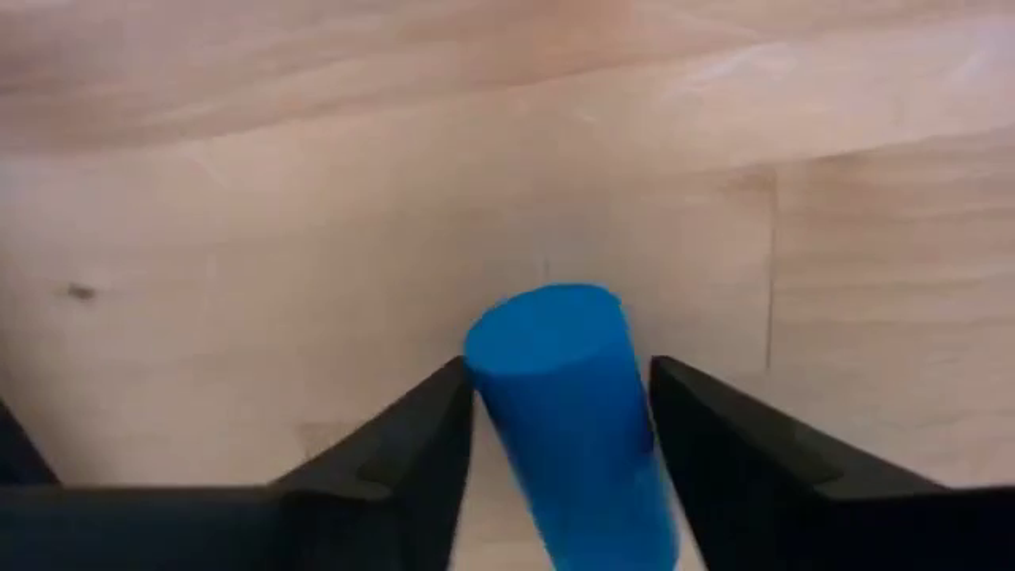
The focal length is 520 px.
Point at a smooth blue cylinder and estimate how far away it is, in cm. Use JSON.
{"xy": [551, 362], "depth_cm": 8.8}
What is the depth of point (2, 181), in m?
0.110
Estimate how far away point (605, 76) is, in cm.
9.5
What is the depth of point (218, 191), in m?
0.109
